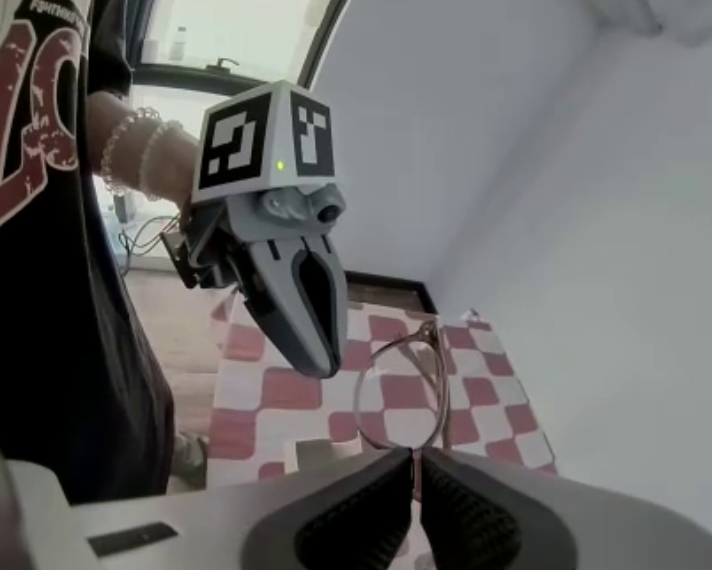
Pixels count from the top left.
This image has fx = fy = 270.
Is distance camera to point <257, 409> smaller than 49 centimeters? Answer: yes
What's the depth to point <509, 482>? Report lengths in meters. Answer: about 0.058 meters
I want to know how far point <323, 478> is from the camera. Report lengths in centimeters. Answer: about 7.4 centimeters
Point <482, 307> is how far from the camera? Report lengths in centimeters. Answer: about 132.0 centimeters
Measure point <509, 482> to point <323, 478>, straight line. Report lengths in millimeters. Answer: about 58 millimeters
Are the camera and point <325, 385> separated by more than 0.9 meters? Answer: no
